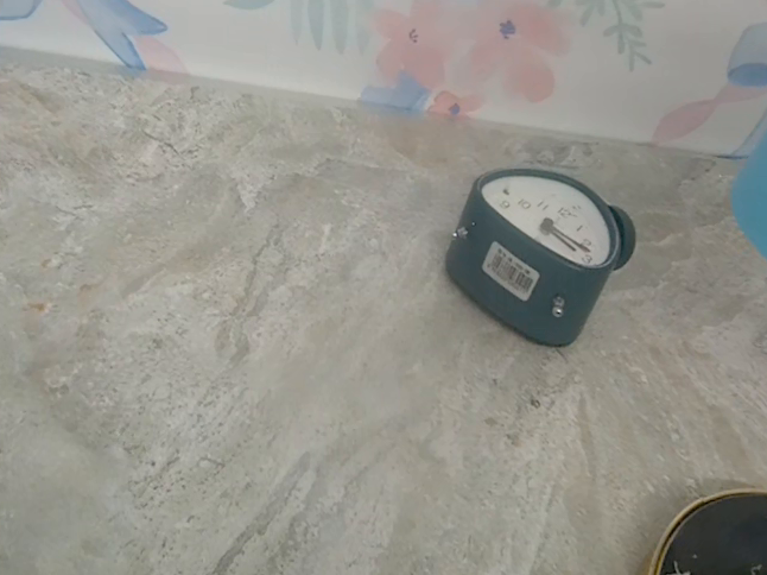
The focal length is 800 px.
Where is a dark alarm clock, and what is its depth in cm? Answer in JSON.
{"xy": [538, 250], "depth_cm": 41.4}
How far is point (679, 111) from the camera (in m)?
0.62
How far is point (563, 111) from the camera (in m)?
0.61
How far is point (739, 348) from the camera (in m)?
0.47
